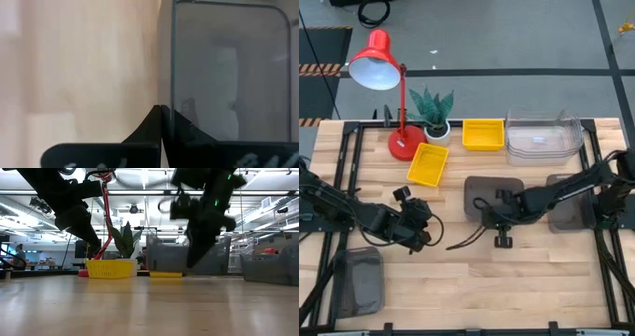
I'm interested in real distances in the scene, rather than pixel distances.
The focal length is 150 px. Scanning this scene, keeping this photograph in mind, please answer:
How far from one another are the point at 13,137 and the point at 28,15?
0.118 m

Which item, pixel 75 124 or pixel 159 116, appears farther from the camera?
pixel 75 124

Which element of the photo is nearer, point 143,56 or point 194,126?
point 194,126

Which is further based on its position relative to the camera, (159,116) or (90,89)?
(90,89)

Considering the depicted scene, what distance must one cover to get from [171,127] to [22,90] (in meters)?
0.149

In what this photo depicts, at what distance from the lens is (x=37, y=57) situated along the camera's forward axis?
0.146m

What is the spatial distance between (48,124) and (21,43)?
8.2cm

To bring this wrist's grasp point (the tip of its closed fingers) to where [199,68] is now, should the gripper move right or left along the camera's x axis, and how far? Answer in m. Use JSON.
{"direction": "right", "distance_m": 0.042}

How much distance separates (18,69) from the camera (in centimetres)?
14.4

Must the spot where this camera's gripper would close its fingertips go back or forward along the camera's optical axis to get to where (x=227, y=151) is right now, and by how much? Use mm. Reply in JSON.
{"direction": "back", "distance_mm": 74}

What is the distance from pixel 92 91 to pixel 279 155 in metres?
0.145

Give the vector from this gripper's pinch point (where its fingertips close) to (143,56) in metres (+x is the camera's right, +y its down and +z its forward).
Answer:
(-0.017, -0.047, 0.048)

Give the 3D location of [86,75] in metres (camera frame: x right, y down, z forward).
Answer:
(-0.063, -0.009, 0.150)

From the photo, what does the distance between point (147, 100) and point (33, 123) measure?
11.1 centimetres

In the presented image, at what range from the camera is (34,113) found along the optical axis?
143 mm

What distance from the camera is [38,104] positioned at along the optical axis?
5.67 inches

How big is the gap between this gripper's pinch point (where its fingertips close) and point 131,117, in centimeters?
5.5

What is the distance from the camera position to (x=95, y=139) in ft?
0.486

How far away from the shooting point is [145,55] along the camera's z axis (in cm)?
15.7

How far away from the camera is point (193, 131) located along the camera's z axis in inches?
2.69

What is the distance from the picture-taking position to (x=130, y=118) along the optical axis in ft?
0.501

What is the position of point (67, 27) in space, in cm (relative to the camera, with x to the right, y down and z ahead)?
(-8.2, -5.7, 15.0)

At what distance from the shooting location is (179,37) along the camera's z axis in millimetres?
158

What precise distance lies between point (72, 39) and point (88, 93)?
2.19 inches

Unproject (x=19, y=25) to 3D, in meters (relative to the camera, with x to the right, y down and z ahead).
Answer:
(-0.126, -0.058, 0.146)
